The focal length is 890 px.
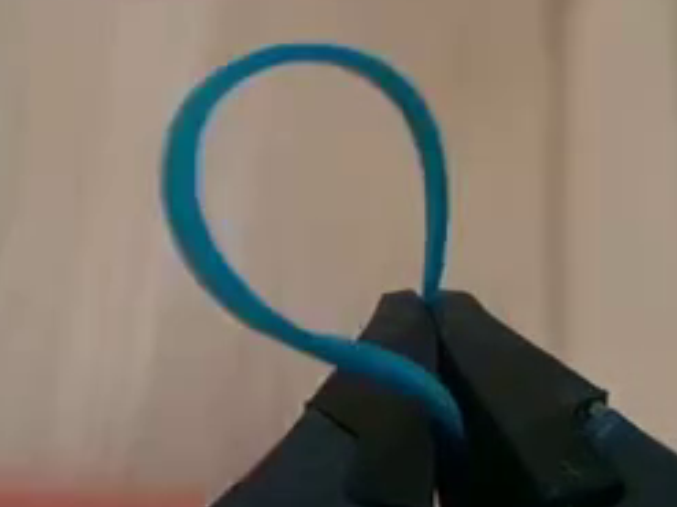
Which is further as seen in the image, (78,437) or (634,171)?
(634,171)

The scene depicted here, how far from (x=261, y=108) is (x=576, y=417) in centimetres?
20.3

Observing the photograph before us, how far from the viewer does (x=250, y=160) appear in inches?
10.24

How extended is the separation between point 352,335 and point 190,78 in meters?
0.090

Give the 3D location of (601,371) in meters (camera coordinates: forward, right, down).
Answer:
(0.267, 0.078, 0.035)

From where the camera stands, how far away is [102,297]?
9.61 inches

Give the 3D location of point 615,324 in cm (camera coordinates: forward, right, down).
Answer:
(27.1, 8.4, 2.1)

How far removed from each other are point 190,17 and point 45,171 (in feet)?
0.209

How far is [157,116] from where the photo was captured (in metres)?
0.258

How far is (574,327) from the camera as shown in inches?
10.56

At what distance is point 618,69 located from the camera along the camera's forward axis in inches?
11.44

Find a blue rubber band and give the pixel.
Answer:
[297,215]

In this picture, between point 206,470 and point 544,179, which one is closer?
point 206,470

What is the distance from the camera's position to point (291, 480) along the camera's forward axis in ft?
0.209

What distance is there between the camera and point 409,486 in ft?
0.209

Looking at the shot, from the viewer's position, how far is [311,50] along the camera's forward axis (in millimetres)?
269
